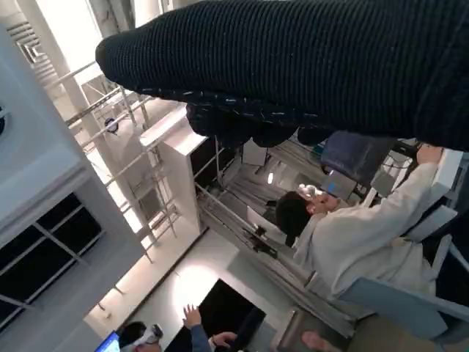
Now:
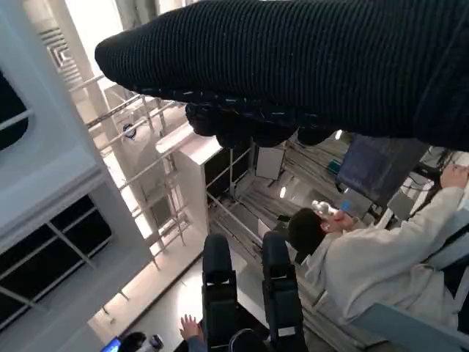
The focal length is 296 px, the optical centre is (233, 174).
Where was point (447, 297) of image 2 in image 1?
[425, 266]
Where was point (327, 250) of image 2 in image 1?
[312, 231]
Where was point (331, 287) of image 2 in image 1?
[319, 265]
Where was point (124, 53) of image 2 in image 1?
on the gripper
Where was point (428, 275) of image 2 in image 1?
[408, 247]
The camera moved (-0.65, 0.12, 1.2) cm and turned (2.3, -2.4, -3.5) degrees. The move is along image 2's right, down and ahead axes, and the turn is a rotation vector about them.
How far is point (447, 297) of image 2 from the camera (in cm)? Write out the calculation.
Same point in image 1: (425, 266)
Lens distortion: small
Without the rotation = (425, 266) rotated by (-2.3, 2.4, 3.5) degrees = (439, 295)
Shift in x = 439 - 447 = -8 px, too small to triangulate
Estimated depth ≈ 94.2 cm
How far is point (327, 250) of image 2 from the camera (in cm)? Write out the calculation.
Same point in image 1: (312, 231)
Lens distortion: small
Without the rotation = (312, 231) rotated by (-2.3, 2.4, 3.5) degrees = (322, 249)
Shift in x = 322 - 327 = -5 px, too small to triangulate
Estimated depth ≈ 104.1 cm
